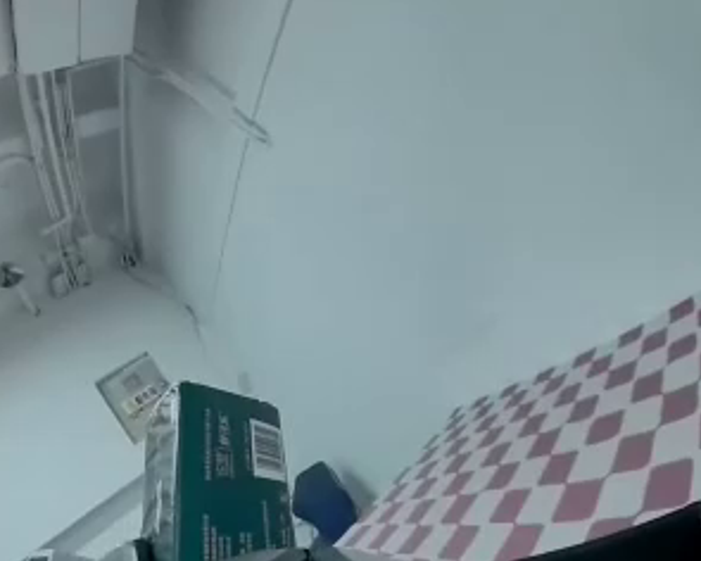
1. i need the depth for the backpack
I don't see the backpack anywhere in the frame.
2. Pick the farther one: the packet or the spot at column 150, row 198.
The more distant is the spot at column 150, row 198.
